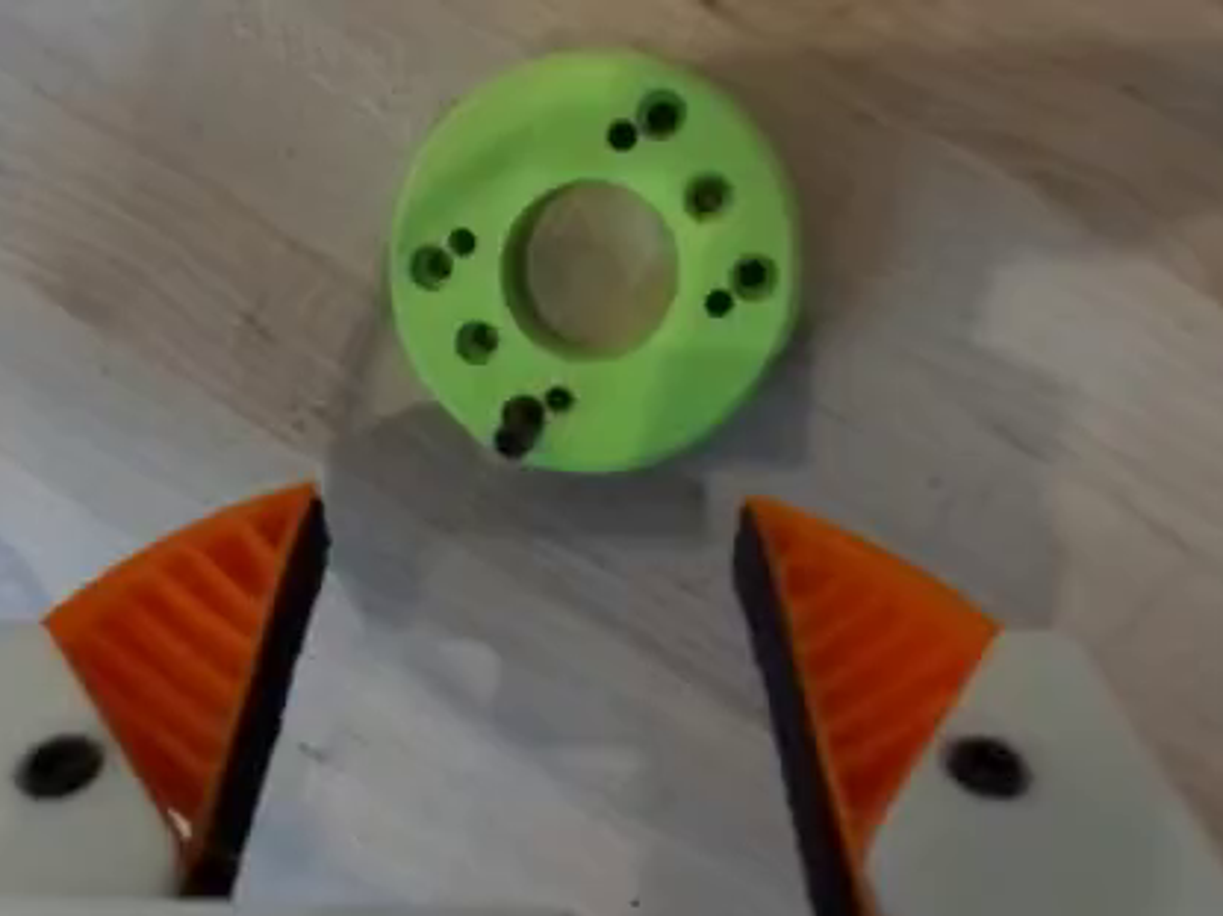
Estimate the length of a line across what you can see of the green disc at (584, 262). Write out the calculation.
True size ≈ 8.8 cm
Opposite edges: (390, 262), (800, 262)
Apparent size = 800 - 390 = 410 px
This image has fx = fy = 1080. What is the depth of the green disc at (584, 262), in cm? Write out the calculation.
Distance from the camera = focal length * true size / apparent size = 1080 * 8.8 / 410 = 23.2 cm
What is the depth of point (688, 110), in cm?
22.1
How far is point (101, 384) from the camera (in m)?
0.277
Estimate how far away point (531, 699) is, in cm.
28.0
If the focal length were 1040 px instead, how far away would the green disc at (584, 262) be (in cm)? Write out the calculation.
Distance from the camera = focal length * true size / apparent size = 1040 * 8.8 / 410 = 22.3 cm
